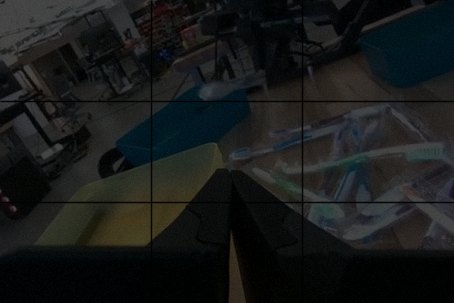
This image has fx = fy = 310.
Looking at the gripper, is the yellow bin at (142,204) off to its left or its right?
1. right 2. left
2
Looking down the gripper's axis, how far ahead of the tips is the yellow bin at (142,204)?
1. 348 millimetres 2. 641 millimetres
1
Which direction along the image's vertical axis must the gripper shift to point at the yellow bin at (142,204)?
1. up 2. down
2
